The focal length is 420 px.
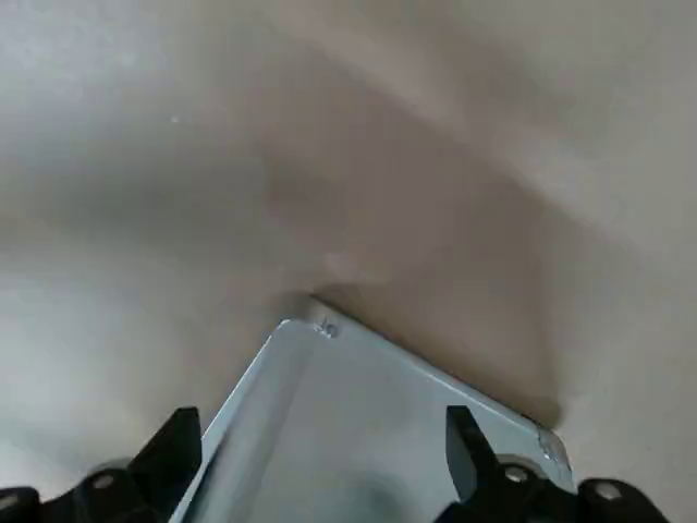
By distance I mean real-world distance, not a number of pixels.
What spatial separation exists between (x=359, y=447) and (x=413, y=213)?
0.093m

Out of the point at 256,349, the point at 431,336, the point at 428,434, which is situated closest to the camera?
the point at 428,434

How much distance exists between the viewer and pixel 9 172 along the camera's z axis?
0.201 meters

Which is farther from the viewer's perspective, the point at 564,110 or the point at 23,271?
the point at 23,271

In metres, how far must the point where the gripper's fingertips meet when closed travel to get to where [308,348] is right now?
0.030

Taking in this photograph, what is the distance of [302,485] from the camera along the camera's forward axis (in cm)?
14.1

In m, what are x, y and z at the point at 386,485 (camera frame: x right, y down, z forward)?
(0.013, 0.081, 0.154)

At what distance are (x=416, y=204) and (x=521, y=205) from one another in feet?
0.130

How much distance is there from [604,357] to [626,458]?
0.078 meters

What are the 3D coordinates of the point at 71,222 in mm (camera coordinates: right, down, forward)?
(-140, -20, 211)

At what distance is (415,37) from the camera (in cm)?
13.7

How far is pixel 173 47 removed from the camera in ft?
0.504

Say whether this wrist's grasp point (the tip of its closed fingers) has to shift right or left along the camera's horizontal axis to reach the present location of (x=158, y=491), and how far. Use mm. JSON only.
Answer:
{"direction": "left", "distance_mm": 41}

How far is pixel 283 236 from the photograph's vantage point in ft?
0.625

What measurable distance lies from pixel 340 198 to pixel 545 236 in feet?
0.272

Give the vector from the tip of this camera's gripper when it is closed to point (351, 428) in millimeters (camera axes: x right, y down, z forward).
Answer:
(9, 9, 6)

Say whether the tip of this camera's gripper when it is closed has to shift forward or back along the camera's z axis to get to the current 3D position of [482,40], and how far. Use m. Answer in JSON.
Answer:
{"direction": "back", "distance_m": 0.022}

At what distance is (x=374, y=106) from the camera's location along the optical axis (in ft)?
0.496

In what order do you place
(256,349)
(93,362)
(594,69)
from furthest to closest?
(93,362) → (256,349) → (594,69)

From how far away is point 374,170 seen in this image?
0.165 metres

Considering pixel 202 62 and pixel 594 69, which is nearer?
pixel 594 69

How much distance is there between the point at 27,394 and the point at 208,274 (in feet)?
0.728

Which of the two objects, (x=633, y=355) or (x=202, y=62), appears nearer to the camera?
(x=202, y=62)

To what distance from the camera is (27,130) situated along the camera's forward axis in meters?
0.186

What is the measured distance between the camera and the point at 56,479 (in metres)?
0.390

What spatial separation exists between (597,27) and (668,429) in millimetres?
194

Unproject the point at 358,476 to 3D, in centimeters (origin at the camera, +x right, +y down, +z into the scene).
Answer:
(0.3, 7.7, 15.1)
